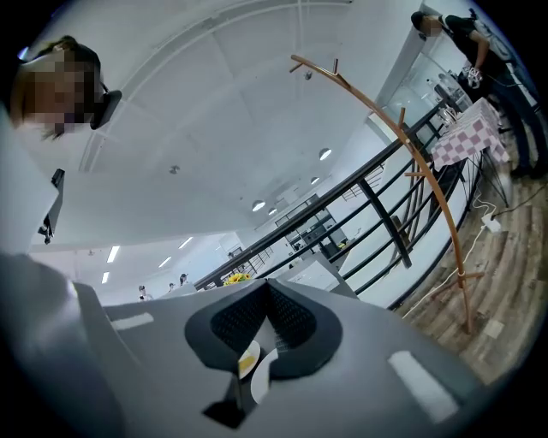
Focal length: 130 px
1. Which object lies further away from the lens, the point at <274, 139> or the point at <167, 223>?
point at <274, 139>
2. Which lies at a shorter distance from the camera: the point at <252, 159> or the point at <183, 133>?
point at <183, 133>
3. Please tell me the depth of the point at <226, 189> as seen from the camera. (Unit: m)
4.50
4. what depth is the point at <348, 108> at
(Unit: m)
2.74
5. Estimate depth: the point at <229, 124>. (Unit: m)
2.52
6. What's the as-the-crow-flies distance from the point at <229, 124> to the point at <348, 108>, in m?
3.37
